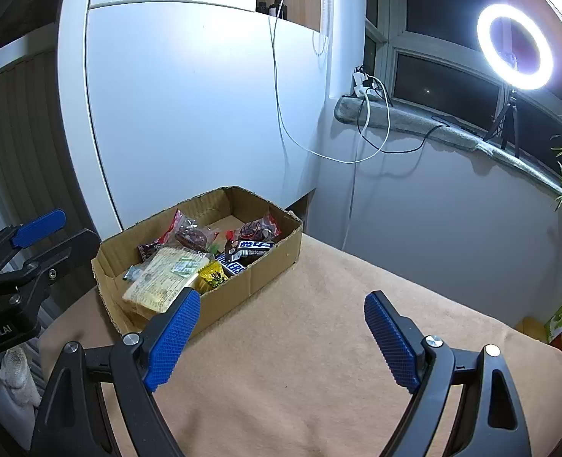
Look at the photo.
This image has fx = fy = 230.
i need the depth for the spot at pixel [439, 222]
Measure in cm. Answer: Approximately 57.9 centimetres.
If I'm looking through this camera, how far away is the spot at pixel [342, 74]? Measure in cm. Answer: Approximately 63.1 centimetres.
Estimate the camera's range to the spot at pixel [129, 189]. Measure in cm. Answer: Approximately 29.1 centimetres.
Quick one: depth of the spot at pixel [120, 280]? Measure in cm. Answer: Approximately 27.6 centimetres.
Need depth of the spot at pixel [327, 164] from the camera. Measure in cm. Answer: Approximately 74.3 centimetres.
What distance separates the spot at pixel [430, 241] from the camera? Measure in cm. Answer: Approximately 62.2 centimetres.
